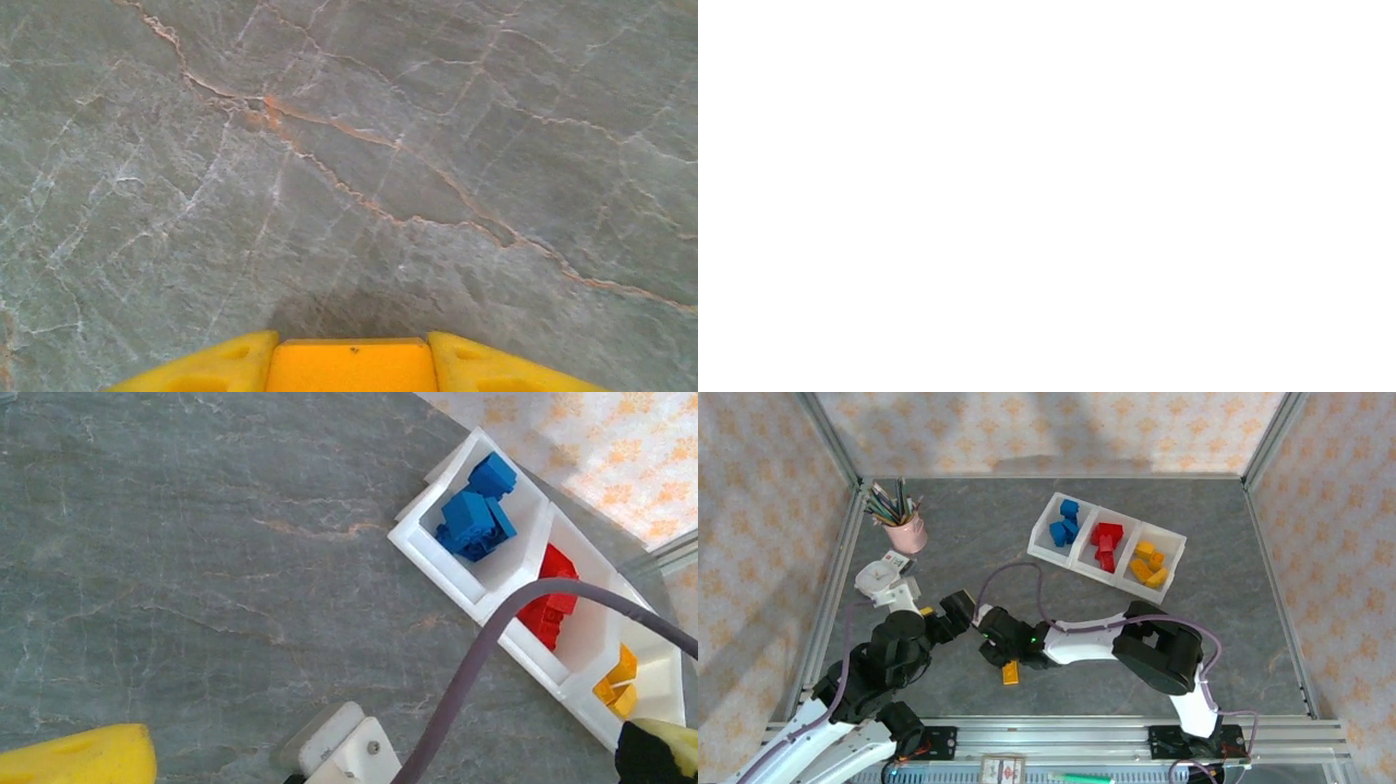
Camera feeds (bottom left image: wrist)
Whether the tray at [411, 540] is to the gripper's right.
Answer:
Yep
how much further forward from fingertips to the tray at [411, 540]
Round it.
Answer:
Around 0.33 meters forward.
